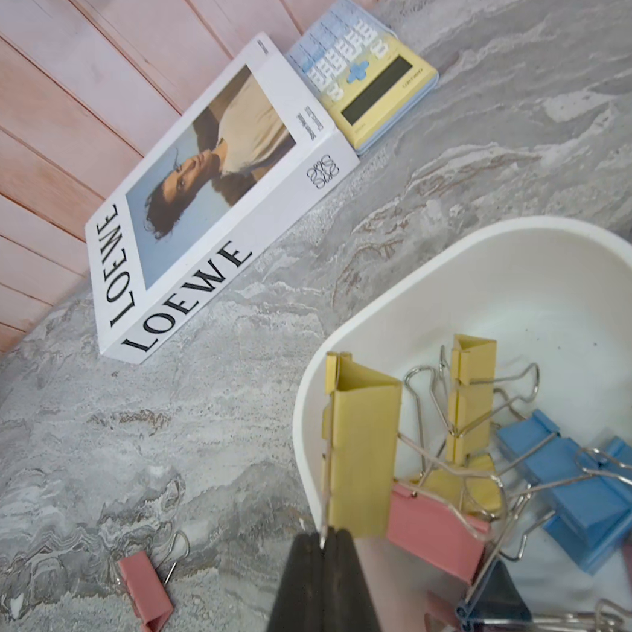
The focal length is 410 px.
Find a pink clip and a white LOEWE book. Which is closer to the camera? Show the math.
Pink clip: at (145, 587), depth ≈ 28.2 cm
White LOEWE book: at (253, 154), depth ≈ 32.4 cm
Compare the depths: 28.2 < 32.4
Closer: pink clip
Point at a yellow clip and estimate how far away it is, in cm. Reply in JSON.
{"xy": [462, 414], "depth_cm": 17.7}
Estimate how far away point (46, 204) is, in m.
0.447
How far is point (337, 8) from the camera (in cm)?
36.6
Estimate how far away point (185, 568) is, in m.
0.286
